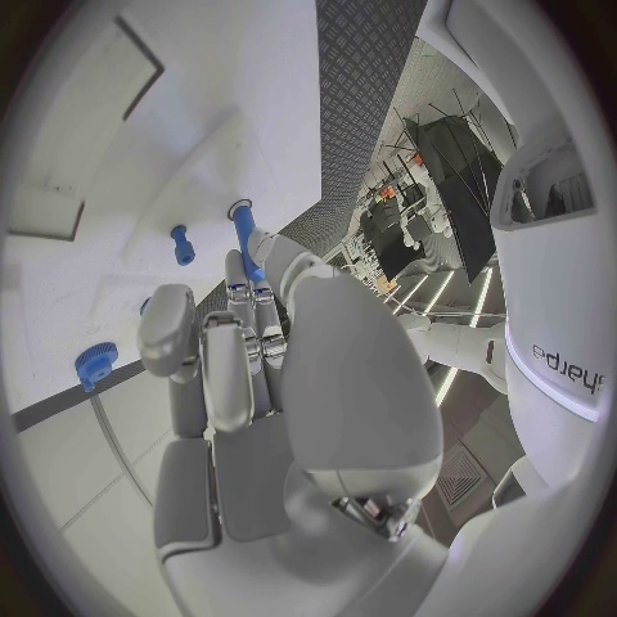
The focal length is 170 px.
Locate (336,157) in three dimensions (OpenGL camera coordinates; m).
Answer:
(0.035, 0.129, -0.157)

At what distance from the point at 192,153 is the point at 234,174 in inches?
1.42

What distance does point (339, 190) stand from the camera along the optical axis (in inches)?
9.17

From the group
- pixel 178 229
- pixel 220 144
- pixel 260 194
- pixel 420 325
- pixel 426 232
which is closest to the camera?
pixel 220 144

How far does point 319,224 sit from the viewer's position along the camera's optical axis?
30.5cm

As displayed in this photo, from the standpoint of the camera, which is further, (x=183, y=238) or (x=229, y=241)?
(x=229, y=241)

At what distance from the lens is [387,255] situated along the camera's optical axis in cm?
234.2

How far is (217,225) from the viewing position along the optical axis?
12.8 centimetres

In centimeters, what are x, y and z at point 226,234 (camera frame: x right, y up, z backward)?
(-7.2, 5.6, -14.9)

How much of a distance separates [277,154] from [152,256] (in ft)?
0.368

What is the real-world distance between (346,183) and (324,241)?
210 millimetres

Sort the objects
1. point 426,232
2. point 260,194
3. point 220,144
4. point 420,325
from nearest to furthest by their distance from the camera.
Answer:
point 220,144 → point 260,194 → point 420,325 → point 426,232

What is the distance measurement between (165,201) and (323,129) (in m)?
0.124

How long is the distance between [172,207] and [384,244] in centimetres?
264.2

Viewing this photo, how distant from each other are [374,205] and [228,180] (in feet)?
5.606

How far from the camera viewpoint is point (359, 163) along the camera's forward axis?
18.9 cm

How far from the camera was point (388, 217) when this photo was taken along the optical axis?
1444 mm

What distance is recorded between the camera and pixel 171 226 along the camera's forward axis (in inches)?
3.66

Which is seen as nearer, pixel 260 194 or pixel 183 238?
pixel 183 238

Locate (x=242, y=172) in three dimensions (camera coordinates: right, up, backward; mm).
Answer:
(-42, 75, -102)

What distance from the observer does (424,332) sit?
38.8cm

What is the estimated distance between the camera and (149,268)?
0.105 meters

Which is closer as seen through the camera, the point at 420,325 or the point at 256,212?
the point at 256,212
